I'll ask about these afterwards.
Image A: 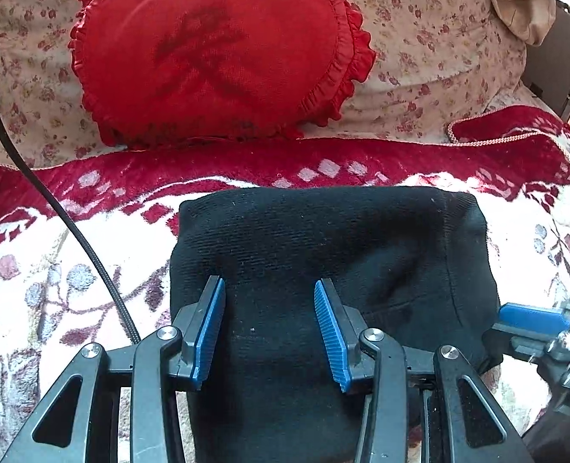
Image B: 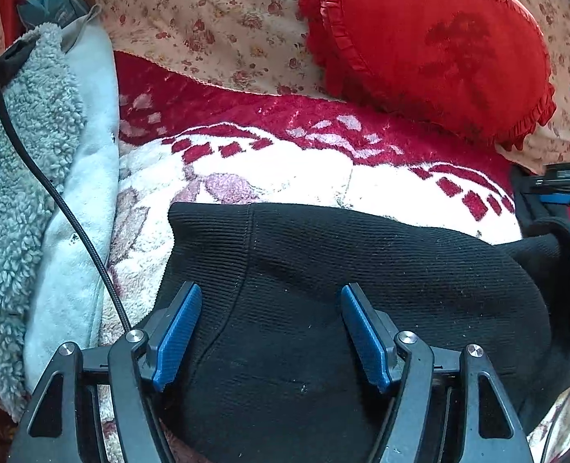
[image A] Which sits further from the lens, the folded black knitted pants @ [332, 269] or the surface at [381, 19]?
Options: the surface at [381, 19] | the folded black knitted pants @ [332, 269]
the surface at [381, 19]
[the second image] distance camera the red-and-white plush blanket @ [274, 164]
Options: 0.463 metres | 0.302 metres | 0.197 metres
0.197 metres
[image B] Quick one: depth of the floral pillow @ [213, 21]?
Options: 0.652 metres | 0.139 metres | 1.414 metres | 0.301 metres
0.301 metres
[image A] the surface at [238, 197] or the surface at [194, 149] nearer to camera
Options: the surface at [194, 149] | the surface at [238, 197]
the surface at [238, 197]
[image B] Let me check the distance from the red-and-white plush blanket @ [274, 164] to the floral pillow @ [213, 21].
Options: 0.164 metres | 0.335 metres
0.335 metres
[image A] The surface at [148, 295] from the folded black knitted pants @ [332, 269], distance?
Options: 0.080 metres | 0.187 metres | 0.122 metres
0.122 metres
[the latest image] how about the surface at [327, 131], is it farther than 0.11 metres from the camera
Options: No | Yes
Yes
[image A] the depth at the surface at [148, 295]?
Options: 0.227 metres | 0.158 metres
0.158 metres
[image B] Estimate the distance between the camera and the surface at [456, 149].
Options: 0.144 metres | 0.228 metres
0.228 metres
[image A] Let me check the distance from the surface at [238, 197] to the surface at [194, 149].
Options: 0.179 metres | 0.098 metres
0.179 metres
